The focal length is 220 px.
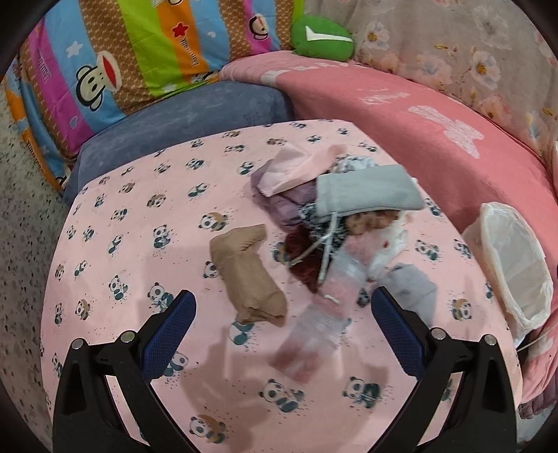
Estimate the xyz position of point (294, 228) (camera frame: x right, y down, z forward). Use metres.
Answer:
(0.012, 0.000, 0.242)

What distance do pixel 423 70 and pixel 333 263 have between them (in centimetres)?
111.3

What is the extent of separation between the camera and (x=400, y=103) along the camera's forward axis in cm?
44.2

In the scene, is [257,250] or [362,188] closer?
[362,188]

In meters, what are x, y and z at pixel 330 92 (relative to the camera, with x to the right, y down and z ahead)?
(0.127, -0.369, 0.489)

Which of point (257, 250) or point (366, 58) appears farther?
point (366, 58)

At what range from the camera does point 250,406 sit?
0.133 m

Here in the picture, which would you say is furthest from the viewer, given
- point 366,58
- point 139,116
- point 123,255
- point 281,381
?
point 366,58

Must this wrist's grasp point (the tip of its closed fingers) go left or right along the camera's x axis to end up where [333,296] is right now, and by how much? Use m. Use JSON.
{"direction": "right", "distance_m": 0.041}

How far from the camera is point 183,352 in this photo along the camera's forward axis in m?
0.160

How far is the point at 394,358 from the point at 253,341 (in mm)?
133

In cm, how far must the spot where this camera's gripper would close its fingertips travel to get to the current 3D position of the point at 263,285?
4.5

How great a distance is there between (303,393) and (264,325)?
72mm

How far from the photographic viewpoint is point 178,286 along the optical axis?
20.1cm

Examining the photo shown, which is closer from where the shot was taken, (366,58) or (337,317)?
(337,317)

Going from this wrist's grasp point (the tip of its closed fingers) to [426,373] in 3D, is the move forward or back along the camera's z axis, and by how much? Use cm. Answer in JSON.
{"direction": "back", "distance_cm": 8.5}

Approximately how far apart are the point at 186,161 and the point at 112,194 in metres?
0.162

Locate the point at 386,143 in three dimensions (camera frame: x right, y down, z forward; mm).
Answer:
(242, -200, 439)

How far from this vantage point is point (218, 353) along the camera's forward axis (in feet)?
0.535

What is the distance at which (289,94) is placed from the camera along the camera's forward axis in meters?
0.606

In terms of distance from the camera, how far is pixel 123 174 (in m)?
0.340

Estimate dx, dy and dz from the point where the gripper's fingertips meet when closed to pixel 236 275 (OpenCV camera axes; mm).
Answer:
(-40, 5, 46)

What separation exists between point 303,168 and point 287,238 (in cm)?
7.5

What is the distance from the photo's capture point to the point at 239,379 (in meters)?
0.149

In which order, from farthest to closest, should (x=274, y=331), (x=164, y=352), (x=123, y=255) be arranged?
(x=123, y=255) > (x=274, y=331) > (x=164, y=352)

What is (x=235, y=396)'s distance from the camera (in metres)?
0.139

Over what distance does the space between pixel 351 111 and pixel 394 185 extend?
39.4cm
